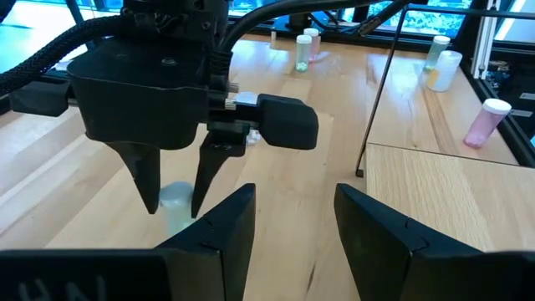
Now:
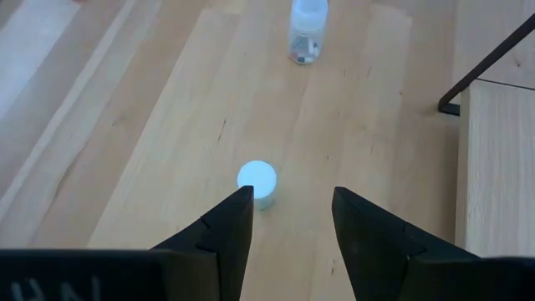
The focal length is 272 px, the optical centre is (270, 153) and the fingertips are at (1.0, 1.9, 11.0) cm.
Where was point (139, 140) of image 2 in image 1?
[95, 195]
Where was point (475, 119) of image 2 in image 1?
[370, 168]
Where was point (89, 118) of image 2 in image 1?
[55, 180]
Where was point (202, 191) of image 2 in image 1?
[139, 236]
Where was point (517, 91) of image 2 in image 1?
[400, 150]
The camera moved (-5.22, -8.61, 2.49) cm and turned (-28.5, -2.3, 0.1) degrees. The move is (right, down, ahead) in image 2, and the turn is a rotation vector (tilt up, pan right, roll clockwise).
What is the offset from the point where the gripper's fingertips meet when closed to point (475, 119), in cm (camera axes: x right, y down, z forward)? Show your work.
Match in image 1: (370, 168)
Lens distortion: small
Corrected for the turn = (370, 168) rotated by (28.5, 2.3, -0.1) degrees = (394, 23)
Disparity in y = 23 - 119 = -96 px
Pixels from centre = 23 - 153 = -130 px
Depth = (focal length · move down - pixels from centre · move ahead) / disparity = (272 · (-8.61) - (-130) · 2.49) / (-96) = (-2341.92 - (-323.7)) / (-96) = -2018.22 / (-96) = 21.0 cm
Right of the camera ≈ 16.1 cm
Down from the camera ≈ -2.6 cm
From the fingertips = (right, down, depth) - fingertips = (16.1, -2.6, 21.0) - (1.0, 1.9, 11.0) = (15.1, -4.5, 10.0) cm
Would closing now pinch that exact spot? no
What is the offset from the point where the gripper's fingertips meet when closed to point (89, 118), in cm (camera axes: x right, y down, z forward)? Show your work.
Match in image 1: (55, 180)
Lens distortion: small
Corrected for the turn = (55, 180) rotated by (28.5, 2.3, -0.1) degrees = (56, 40)
Disparity in y = 40 - 118 = -78 px
Pixels from centre = 40 - 153 = -113 px
Depth = (focal length · move down - pixels from centre · move ahead) / disparity = (272 · (-8.61) - (-113) · 2.49) / (-78) = (-2341.92 - (-281.37)) / (-78) = -2060.55 / (-78) = 26.4 cm
Right of the camera ≈ -17.7 cm
Down from the camera ≈ -3.5 cm
From the fingertips = (right, down, depth) - fingertips = (-17.7, -3.5, 26.4) - (1.0, 1.9, 11.0) = (-18.7, -5.4, 15.4) cm
Would closing now pinch that exact spot? no
